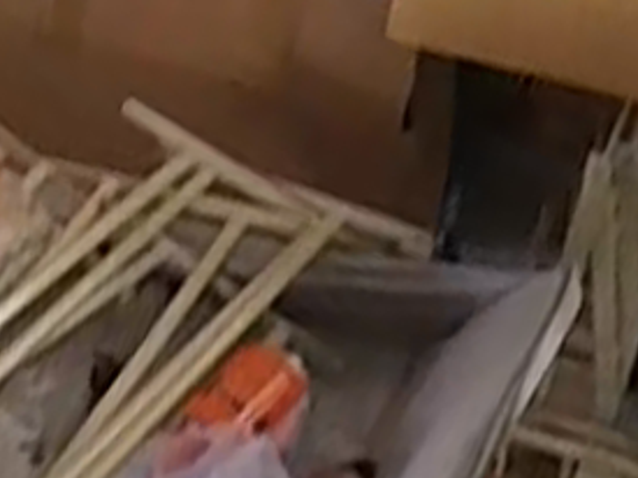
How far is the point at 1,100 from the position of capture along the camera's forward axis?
154.2cm

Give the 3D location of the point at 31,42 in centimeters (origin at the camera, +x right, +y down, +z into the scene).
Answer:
(-28.0, -19.1, 149.9)

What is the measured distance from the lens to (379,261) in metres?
1.152

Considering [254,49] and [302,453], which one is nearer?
[302,453]

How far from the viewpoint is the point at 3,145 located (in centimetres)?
123.0

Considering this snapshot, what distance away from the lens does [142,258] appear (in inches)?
45.32

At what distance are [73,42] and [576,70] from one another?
55.7 cm

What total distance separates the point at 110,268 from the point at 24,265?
8.5 centimetres

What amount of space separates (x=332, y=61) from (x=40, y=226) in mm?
413

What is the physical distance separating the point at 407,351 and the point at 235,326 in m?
0.141

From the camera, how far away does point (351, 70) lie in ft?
4.543

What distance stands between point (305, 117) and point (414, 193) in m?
0.121

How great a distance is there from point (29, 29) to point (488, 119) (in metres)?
1.135

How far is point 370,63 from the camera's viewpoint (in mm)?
1374

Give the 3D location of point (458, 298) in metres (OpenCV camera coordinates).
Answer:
(0.101, 0.043, 1.146)

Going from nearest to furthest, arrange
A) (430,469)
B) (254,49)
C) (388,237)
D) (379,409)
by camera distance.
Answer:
1. (430,469)
2. (379,409)
3. (388,237)
4. (254,49)

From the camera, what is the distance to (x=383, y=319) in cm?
114.4

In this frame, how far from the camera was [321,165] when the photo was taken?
1.439 meters

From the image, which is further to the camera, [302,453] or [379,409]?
[379,409]

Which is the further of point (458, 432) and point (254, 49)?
point (254, 49)

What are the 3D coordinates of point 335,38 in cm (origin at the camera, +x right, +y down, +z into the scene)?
(1.4, -17.7, 137.2)

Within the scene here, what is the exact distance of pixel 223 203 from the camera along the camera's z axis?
1197mm

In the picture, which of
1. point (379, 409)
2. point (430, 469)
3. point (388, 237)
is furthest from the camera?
point (388, 237)
